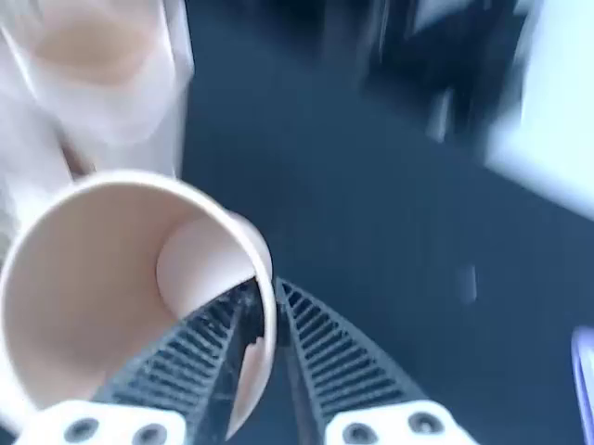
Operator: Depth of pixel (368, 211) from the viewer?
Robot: 0.414 metres
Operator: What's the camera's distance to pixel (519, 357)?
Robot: 0.383 metres
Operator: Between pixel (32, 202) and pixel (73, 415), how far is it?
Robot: 0.296 metres
